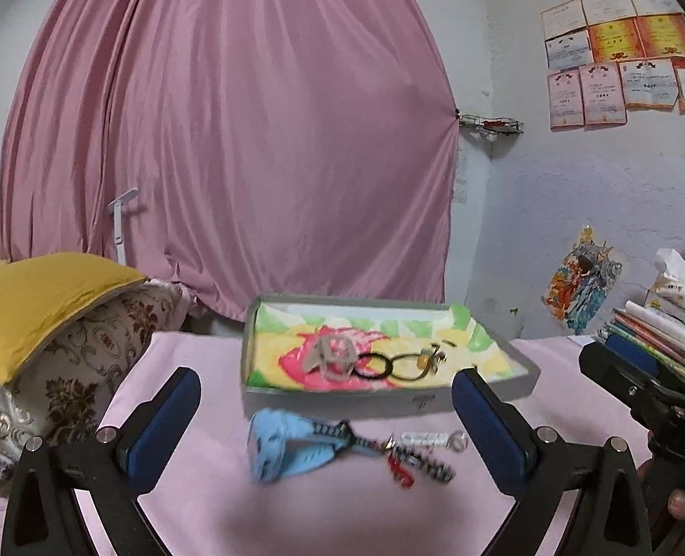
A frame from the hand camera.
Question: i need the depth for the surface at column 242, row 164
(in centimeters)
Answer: approximately 115.7 centimeters

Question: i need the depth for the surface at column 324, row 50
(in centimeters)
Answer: approximately 104.3 centimeters

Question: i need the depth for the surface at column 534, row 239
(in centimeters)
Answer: approximately 109.3 centimeters

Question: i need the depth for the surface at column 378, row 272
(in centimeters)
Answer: approximately 137.5 centimeters

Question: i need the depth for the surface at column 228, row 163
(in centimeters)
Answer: approximately 113.9 centimeters

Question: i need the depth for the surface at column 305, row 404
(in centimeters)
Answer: approximately 23.6 centimeters

